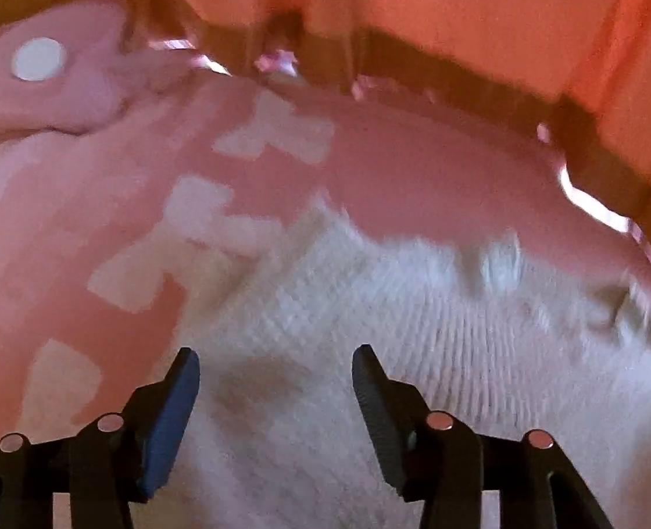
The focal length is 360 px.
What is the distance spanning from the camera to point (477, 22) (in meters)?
0.269

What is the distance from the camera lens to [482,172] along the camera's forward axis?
0.331 metres

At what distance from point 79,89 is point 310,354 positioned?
30.4cm

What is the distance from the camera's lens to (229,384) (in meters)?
0.156

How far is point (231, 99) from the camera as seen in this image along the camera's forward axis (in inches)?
12.60

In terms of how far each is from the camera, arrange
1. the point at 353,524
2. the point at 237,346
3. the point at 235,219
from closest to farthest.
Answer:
the point at 353,524, the point at 237,346, the point at 235,219

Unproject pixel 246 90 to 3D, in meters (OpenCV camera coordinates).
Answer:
(-0.078, -0.181, 0.335)

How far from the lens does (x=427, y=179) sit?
0.981 ft

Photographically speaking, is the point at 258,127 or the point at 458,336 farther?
the point at 258,127

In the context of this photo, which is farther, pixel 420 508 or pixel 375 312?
pixel 375 312

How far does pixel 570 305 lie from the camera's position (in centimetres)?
24.1

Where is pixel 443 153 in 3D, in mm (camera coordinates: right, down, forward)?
(121, -109, 334)

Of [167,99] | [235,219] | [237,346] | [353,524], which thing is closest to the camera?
[353,524]

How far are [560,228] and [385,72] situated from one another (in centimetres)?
24.6

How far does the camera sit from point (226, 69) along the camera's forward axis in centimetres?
33.8

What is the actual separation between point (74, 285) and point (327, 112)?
10.74 inches

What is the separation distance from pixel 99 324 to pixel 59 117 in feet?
0.720

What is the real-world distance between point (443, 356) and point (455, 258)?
80 mm

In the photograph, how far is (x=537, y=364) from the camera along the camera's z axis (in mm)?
201

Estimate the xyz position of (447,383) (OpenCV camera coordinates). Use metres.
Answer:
(0.069, 0.065, 0.182)

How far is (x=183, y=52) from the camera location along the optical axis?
0.316 meters

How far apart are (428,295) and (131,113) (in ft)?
0.969

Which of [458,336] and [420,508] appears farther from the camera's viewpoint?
[458,336]
